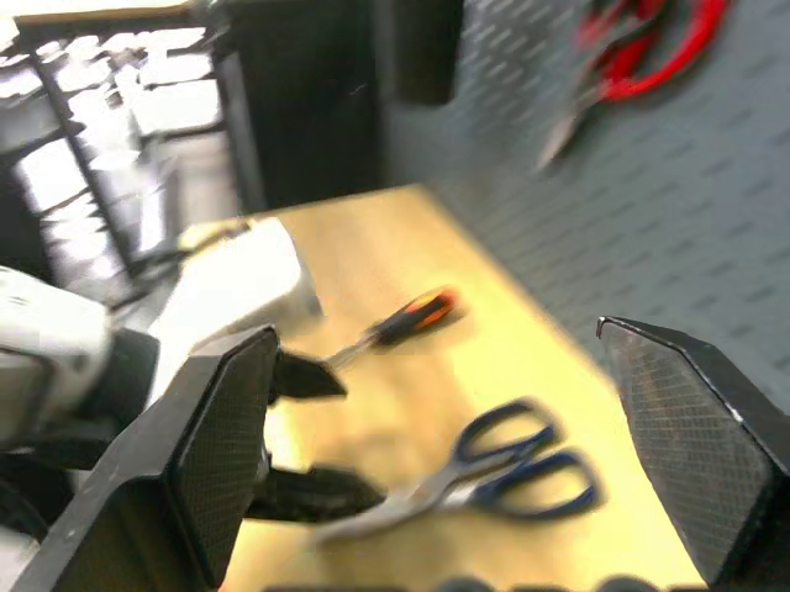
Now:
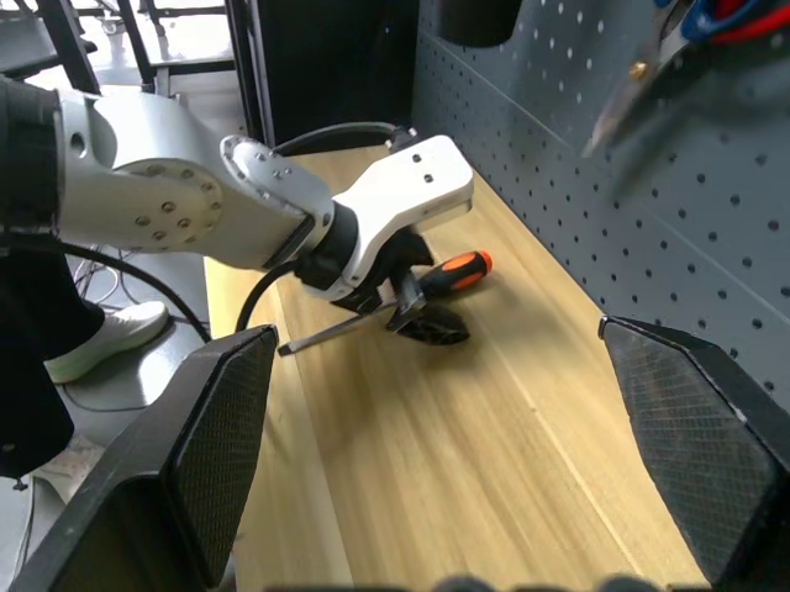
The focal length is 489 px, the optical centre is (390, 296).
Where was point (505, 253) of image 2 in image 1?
[471, 287]
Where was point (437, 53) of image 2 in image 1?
[401, 108]
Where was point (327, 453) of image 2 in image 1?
hidden
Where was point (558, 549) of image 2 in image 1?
[524, 559]
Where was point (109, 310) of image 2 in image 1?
hidden
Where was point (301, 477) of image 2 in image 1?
hidden
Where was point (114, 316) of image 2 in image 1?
hidden
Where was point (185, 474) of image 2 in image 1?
on the gripper
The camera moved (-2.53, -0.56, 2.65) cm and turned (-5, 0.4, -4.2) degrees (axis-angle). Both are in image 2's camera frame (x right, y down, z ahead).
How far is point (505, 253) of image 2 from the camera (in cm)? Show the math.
In image 1: (471, 287)
Lens distortion: small
With the camera's turn undone = (471, 287) rotated by (5, -0.4, 4.2) degrees = (470, 250)
Disparity in x = 470 - 505 = -35 px
Pixels from centre = 470 - 390 = 80 px
Depth = (focal length · move right - pixels from centre · move ahead) / disparity = (489 · (-2.53) - 80 · 2.65) / (-35) = (-1237.17 - 212) / (-35) = -1449.17 / (-35) = 41.4 cm
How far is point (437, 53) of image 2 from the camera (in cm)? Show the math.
In image 1: (401, 108)
Lens distortion: small
With the camera's turn undone = (401, 108) rotated by (5, -0.4, 4.2) degrees = (414, 59)
Disparity in x = 414 - 437 = -23 px
Pixels from centre = 414 - 390 = 24 px
Depth = (focal length · move right - pixels from centre · move ahead) / disparity = (489 · (-2.53) - 24 · 2.65) / (-23) = (-1237.17 - 63.6) / (-23) = -1300.77 / (-23) = 56.6 cm
